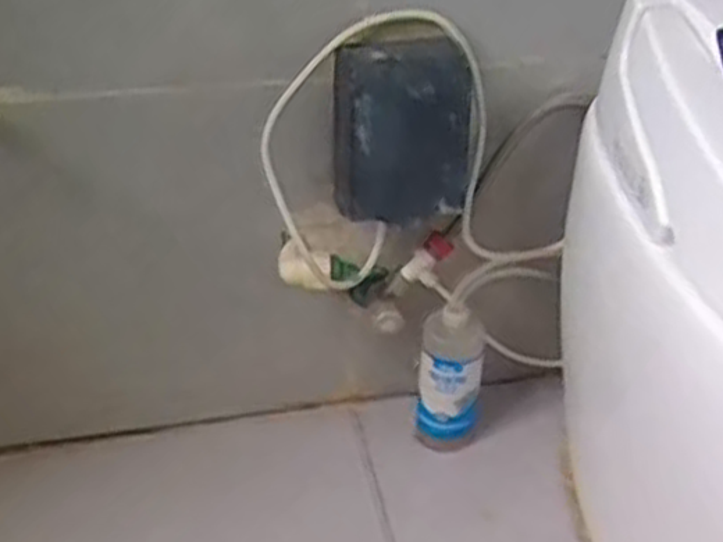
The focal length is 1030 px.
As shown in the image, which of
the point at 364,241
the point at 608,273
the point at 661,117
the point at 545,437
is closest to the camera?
the point at 661,117

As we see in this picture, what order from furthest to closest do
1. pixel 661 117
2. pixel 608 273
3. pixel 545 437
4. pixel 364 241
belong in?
1. pixel 545 437
2. pixel 364 241
3. pixel 608 273
4. pixel 661 117

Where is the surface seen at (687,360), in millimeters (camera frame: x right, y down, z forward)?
(224, 62, 706)

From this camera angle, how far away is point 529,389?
3.811ft

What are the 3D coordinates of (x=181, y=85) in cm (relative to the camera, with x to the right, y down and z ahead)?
(-14.7, -15.2, 83.9)

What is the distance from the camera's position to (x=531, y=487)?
3.497 ft

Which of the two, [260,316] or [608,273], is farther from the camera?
[260,316]

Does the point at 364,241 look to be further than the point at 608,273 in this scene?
Yes

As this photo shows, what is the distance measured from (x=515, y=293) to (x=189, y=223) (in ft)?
1.073

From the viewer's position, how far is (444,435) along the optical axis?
1.062 meters

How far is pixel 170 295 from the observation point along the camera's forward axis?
3.230 ft

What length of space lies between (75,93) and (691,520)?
23.18 inches

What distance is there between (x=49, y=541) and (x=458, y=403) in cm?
42.8

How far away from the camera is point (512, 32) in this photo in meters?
0.967

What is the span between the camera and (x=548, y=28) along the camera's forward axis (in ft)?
3.045

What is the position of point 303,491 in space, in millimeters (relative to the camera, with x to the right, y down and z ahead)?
(-58, 223, 1038)

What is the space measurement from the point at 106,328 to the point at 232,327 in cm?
12.3

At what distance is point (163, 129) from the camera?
2.827ft

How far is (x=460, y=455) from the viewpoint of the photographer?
109.0 cm

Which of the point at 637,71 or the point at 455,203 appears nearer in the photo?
the point at 637,71

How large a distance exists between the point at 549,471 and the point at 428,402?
0.486ft

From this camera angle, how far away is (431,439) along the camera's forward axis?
3.591 feet

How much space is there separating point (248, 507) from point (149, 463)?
0.116 metres
